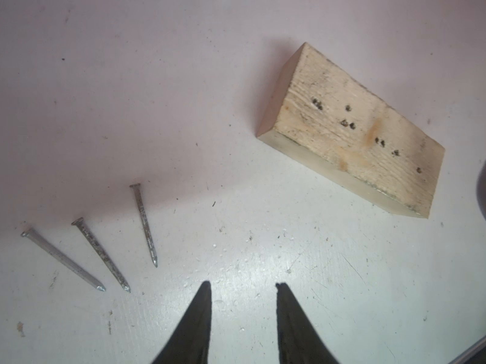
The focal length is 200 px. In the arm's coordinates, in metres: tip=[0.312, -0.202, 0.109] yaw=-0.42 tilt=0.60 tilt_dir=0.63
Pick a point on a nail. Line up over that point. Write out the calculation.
Nail: pixel (144, 223)
Where the gripper would land: (207, 242)
Error right in the image: about -0.053 m
Error up in the image: about 0.020 m
Image right, in the arm's axes = (cos(yaw), sin(yaw)) = (cos(-0.42), sin(-0.42)) = (0.913, -0.408)
Image up, in the arm's axes = (-sin(yaw), cos(yaw)) = (0.408, 0.913)
Move = error right * image right + error up * image up = -0.053 * (0.913, -0.408) + 0.020 * (0.408, 0.913) = (-0.040, 0.040) m
Target = tip + move = (0.312, -0.202) + (-0.040, 0.040) = (0.272, -0.162) m
Distance to move = sqrt((-0.040)^2 + 0.040^2) = 0.057 m
Lined up already (within 0.02 m)? 0.057 >= 0.02, so no
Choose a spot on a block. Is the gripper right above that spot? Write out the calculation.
Block: pixel (354, 135)
Where the gripper would land: (207, 242)
Error right in the image: about 0.126 m
Error up in the image: about 0.093 m
Image right, in the arm's axes = (cos(yaw), sin(yaw)) = (cos(-0.42), sin(-0.42)) = (0.913, -0.408)
Image up, in the arm's axes = (-sin(yaw), cos(yaw)) = (0.408, 0.913)
Move = error right * image right + error up * image up = 0.126 * (0.913, -0.408) + 0.093 * (0.408, 0.913) = (0.153, 0.034) m
Target = tip + move = (0.312, -0.202) + (0.153, 0.034) = (0.465, -0.168) m
Distance to move = sqrt(0.153^2 + 0.034^2) = 0.157 m
Lined up (within 0.02 m)? 0.157 >= 0.02, so no
